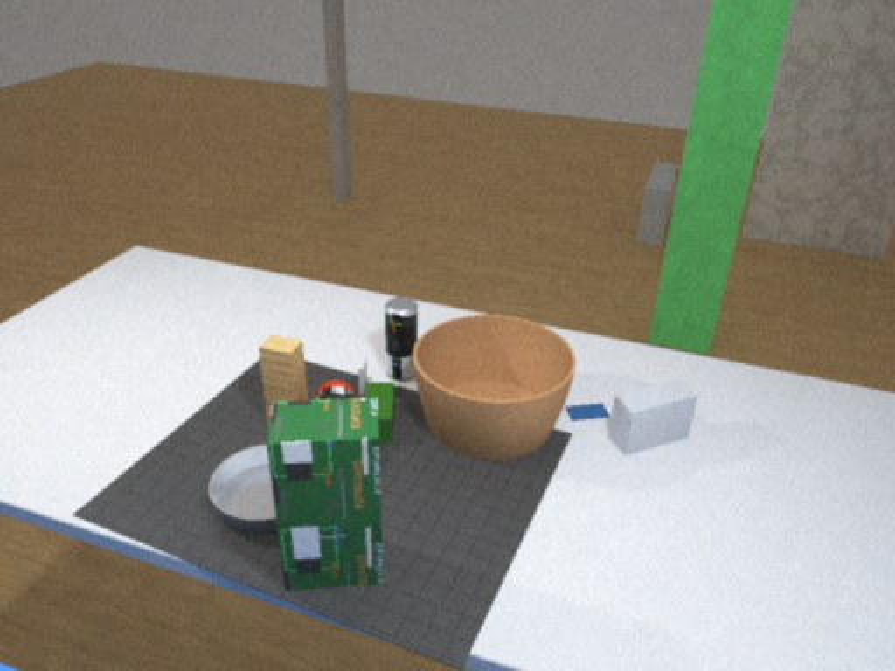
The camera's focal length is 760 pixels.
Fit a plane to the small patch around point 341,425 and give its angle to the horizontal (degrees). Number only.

0

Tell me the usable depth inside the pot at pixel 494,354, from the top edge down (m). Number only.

0.110

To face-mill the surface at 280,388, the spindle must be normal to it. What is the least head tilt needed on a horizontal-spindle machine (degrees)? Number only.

0

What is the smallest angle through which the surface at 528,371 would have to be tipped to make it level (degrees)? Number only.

76

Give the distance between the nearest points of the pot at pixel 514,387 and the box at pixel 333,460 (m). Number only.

0.172

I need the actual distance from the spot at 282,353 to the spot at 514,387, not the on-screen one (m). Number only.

0.380

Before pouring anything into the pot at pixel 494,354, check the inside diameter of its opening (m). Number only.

0.226

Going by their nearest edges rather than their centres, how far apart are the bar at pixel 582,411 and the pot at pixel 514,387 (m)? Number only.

0.029

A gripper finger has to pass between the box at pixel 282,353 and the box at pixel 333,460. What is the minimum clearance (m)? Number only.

0.226

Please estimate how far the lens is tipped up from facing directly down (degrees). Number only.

59

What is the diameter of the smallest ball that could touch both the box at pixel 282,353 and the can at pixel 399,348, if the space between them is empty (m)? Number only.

0.156

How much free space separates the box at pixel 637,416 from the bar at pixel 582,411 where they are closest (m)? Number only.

0.041

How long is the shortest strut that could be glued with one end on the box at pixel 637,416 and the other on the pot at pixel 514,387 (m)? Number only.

0.064

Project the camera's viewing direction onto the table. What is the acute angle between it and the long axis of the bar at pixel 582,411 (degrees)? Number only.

79

